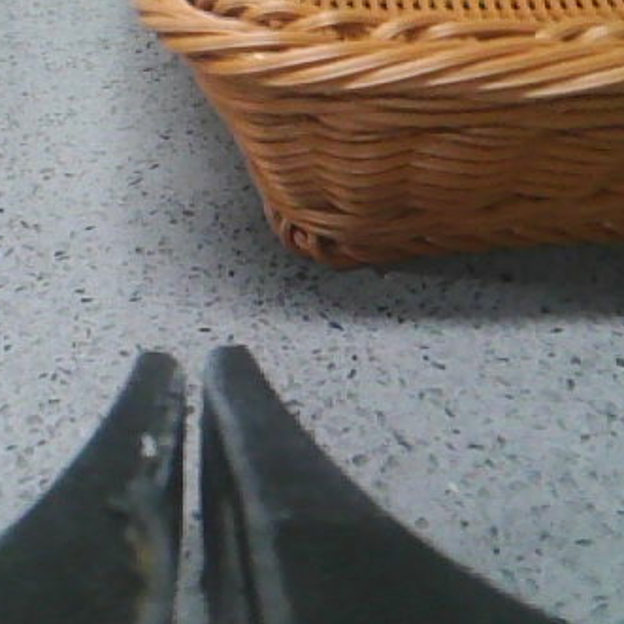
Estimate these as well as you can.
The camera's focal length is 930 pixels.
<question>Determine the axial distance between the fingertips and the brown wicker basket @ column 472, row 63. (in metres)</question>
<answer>approximately 0.047 m</answer>
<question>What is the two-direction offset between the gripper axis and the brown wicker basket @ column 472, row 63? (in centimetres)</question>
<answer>right by 4.6 cm; up by 4.0 cm</answer>
